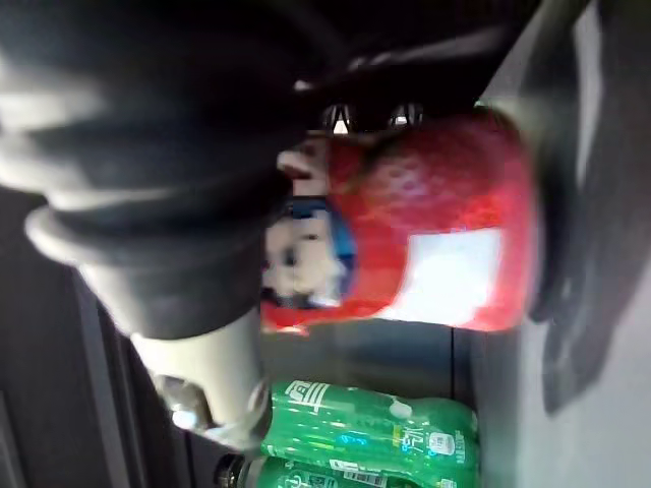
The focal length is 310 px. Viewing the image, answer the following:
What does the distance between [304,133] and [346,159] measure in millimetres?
25

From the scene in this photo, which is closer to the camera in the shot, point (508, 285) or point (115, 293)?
point (115, 293)

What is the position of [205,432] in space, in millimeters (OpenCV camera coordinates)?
(-32, 51, 88)

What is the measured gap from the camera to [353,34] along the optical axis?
77mm

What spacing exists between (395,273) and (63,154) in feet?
0.248

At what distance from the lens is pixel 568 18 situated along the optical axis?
0.074 m

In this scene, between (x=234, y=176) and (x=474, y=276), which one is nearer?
(x=234, y=176)

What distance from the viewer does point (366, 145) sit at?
9.1 cm

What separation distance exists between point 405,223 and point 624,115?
0.152 ft

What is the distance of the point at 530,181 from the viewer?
85 millimetres

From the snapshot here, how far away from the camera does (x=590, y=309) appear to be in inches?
2.75

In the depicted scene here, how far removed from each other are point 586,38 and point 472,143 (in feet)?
0.100

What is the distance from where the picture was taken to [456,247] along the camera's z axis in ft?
0.282

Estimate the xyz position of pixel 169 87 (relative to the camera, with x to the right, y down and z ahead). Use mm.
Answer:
(-21, -24, 45)

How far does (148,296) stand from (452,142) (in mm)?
86

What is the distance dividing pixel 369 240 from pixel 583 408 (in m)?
0.067

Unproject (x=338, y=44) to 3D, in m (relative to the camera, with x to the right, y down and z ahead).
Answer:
(0.005, -0.048, 0.070)

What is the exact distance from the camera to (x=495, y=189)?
0.277ft

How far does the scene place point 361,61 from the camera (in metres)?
0.115

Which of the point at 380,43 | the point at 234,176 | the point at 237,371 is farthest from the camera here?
the point at 380,43

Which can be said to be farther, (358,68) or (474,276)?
(358,68)

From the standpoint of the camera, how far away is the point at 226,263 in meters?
0.063

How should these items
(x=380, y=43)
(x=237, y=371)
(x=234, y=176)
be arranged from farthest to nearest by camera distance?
(x=380, y=43)
(x=237, y=371)
(x=234, y=176)
